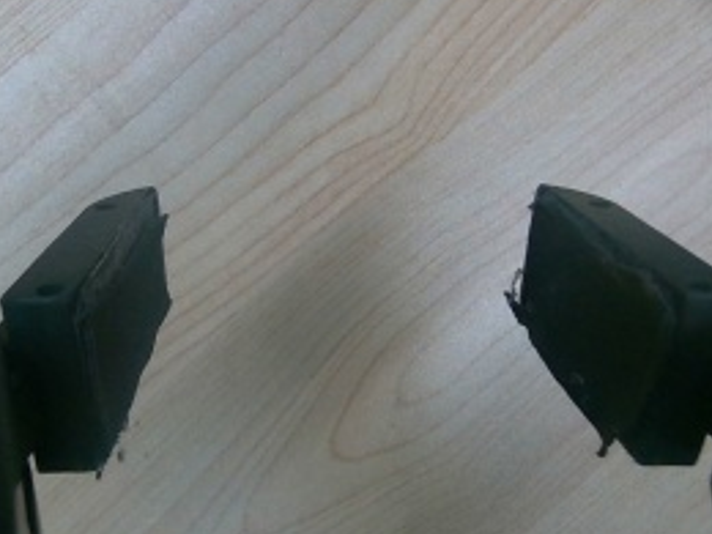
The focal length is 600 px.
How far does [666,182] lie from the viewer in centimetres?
16.3

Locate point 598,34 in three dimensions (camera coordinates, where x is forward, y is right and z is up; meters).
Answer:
(0.161, 0.064, 0.062)

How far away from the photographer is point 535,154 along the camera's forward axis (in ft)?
0.523

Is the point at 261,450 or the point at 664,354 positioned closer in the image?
the point at 664,354

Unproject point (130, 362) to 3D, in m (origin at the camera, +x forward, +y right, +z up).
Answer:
(0.087, -0.034, -0.014)

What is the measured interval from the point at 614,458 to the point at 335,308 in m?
0.083

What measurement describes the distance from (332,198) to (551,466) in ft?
0.295

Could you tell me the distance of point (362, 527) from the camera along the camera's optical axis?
15.6cm

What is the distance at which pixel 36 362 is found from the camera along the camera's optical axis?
7.1 cm

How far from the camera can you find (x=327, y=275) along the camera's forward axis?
0.155 m

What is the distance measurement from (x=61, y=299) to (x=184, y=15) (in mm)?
107

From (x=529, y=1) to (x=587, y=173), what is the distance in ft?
0.158

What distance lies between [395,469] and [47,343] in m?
0.107

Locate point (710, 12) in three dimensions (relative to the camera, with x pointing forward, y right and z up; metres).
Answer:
(0.163, 0.094, 0.068)

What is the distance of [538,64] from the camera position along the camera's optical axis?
15.9cm

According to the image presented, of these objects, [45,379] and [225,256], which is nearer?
[45,379]

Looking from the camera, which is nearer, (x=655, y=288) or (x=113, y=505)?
(x=655, y=288)

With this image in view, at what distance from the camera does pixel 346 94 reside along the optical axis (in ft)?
0.507

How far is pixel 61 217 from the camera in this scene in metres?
0.148

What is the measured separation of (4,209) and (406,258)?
0.106m

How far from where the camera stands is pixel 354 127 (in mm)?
155
